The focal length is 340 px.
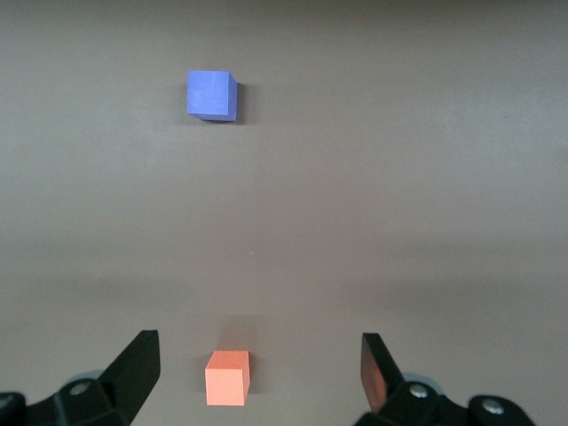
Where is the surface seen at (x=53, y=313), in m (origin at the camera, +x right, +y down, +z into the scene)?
(-0.413, 0.176, 0.603)

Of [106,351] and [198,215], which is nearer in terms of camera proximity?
[198,215]

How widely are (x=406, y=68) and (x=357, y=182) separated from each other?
189mm

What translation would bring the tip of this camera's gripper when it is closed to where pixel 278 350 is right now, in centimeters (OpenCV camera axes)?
(-0.3, 17.6, 43.1)

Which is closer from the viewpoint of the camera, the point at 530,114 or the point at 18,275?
the point at 530,114

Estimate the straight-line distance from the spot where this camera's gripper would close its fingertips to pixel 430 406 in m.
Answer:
0.08

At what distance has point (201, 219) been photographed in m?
0.57

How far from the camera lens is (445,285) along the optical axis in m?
0.57

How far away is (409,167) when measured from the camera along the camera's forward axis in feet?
1.79

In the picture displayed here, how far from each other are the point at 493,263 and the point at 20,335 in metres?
0.83

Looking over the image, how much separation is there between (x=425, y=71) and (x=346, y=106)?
13.1 cm

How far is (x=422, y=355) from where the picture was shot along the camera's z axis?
583 millimetres

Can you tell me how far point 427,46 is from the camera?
1.707 feet

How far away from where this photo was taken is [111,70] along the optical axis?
21.48 inches

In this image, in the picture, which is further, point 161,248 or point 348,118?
point 161,248

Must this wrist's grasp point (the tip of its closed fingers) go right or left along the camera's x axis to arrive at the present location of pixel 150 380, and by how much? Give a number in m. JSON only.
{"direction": "left", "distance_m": 0.045}

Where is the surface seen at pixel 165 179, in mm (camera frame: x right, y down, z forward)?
(-199, -57, 564)

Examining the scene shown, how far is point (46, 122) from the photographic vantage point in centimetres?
56.0

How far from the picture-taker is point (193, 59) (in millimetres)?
538

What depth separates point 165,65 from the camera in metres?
0.54

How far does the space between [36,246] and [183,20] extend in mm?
452

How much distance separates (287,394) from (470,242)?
406mm

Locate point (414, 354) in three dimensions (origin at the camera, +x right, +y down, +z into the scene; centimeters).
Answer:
(22.0, 24.0, 58.4)

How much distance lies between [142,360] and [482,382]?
0.64 meters

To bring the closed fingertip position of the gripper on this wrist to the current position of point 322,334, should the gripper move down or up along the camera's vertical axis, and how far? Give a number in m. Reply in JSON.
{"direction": "down", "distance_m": 0.145}
